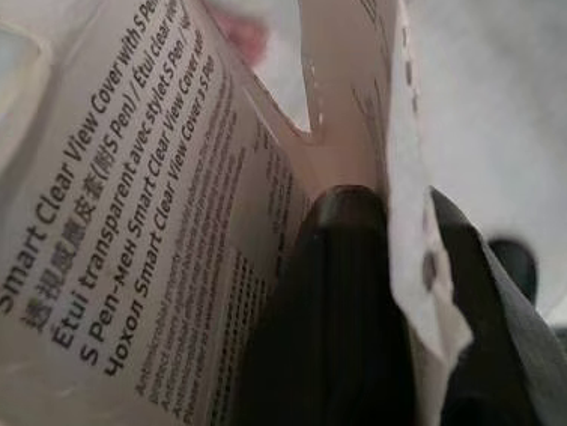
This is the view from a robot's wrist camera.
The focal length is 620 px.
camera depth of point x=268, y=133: 5 inches
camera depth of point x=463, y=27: 25 inches
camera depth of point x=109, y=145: 3 inches
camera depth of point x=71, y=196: 3 inches
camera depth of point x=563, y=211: 24 inches
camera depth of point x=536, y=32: 24 inches
